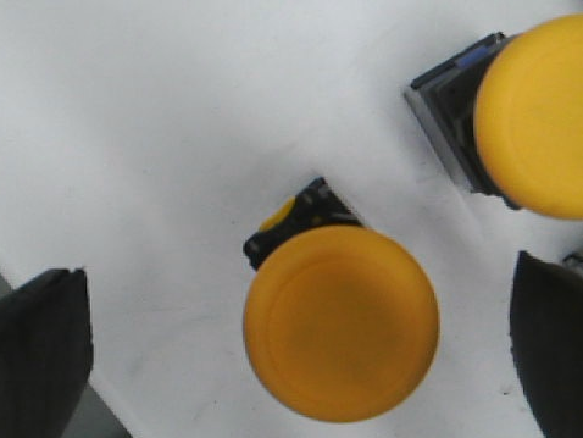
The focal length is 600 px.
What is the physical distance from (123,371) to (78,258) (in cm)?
3.9

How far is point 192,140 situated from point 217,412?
0.088m

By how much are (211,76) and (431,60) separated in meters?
0.068

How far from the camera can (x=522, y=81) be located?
0.108m

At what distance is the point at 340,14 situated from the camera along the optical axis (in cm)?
17.9

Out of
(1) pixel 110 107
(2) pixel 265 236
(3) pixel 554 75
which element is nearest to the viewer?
(3) pixel 554 75

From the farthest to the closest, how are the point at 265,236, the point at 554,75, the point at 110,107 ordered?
the point at 110,107 → the point at 265,236 → the point at 554,75

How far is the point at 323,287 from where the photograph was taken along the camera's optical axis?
115 millimetres

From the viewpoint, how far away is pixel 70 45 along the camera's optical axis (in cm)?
18.1

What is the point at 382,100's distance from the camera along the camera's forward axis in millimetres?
184

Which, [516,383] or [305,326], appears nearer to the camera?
[305,326]

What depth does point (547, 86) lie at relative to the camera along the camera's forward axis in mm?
108

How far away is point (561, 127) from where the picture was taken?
0.359 feet

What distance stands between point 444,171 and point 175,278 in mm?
92

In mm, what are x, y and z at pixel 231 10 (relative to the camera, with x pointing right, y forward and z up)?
(-19, 179, 64)

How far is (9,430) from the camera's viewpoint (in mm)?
79

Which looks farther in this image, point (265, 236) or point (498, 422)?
point (498, 422)

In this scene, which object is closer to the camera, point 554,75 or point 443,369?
point 554,75

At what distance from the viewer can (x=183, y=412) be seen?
0.659 ft

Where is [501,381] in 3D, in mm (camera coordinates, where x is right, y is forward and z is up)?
(68, 199, -52)

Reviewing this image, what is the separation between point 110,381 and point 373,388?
112 mm

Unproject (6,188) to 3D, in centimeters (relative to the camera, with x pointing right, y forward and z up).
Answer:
(-8.9, 18.9, 1.0)

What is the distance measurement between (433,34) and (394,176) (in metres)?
0.045
